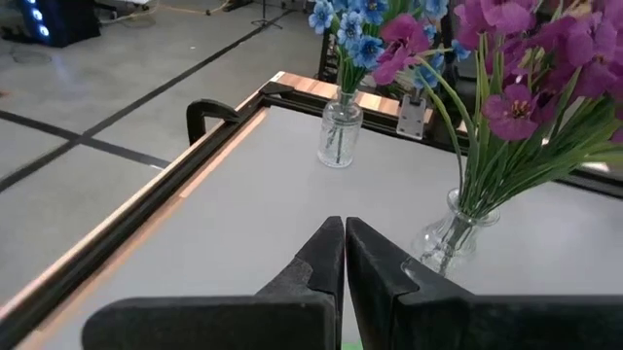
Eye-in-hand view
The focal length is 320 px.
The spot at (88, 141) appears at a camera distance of 6.3 feet.
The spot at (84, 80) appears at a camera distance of 8.1 feet.
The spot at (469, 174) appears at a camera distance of 0.9 feet.
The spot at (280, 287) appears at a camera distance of 0.2 feet.
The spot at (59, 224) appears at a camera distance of 4.7 feet.
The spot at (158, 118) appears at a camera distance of 7.2 feet.
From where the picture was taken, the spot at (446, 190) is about 1.7 feet away.
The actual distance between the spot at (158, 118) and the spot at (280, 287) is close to 8.0 feet.
